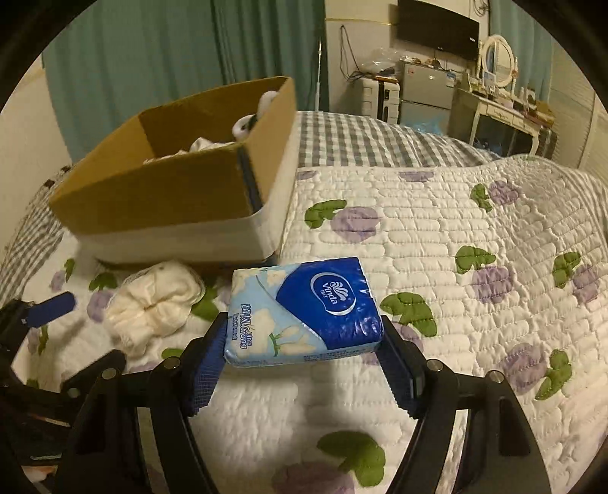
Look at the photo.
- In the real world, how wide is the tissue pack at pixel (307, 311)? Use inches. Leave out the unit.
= 2.7
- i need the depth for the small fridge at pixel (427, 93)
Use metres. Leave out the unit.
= 1.158
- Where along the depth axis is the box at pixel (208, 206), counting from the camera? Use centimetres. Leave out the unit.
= 11.9
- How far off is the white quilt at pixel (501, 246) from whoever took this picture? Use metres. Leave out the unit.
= 0.171
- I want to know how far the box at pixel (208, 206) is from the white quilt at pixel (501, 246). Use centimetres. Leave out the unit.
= 25.5
